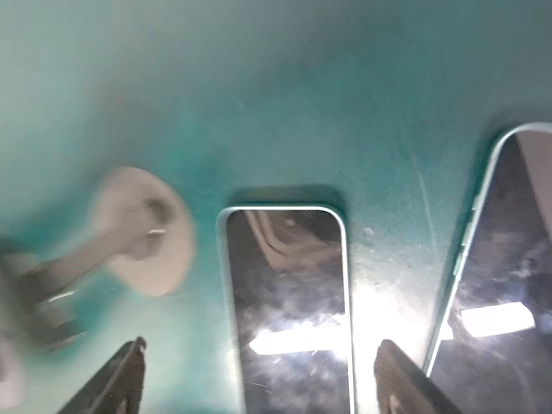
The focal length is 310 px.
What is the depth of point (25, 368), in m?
0.30
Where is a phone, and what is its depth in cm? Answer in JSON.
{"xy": [284, 243], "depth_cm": 17.9}
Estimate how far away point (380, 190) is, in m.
0.16
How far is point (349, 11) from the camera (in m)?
0.15
